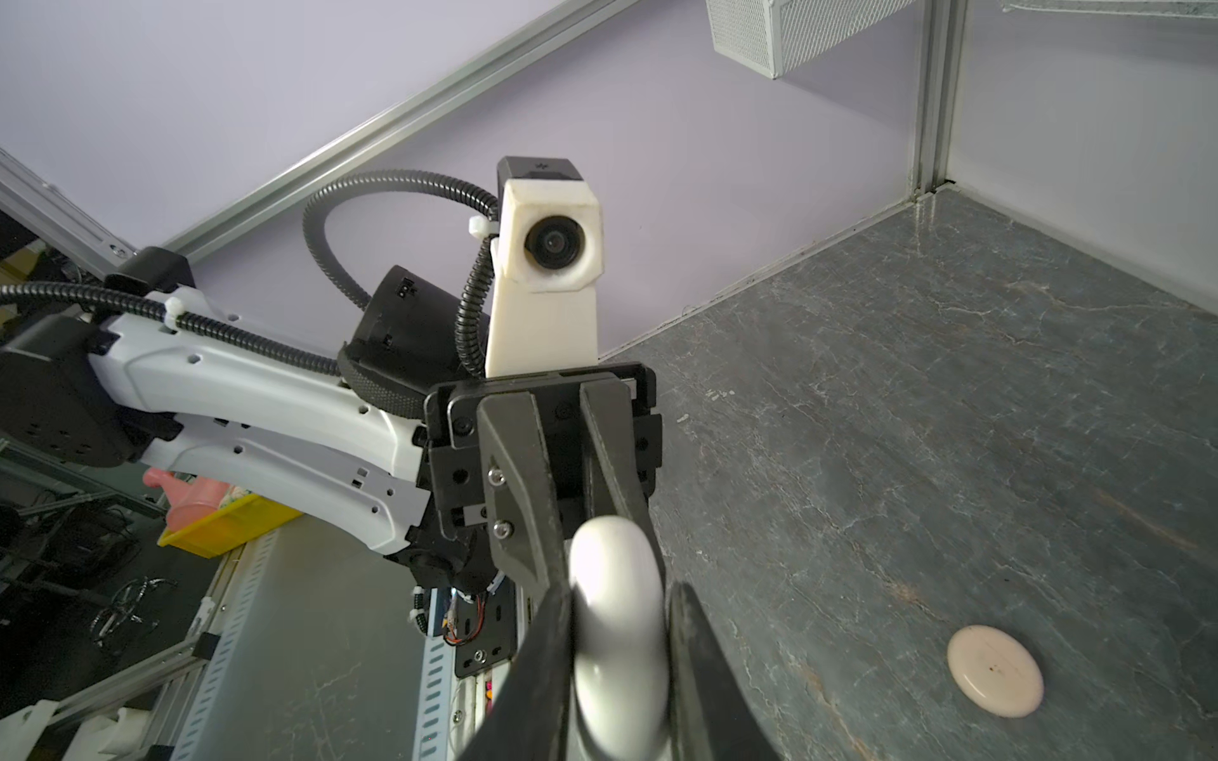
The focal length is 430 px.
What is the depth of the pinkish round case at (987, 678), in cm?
28.3
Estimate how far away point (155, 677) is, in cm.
60.0
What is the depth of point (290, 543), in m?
0.703
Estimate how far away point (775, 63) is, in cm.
39.4
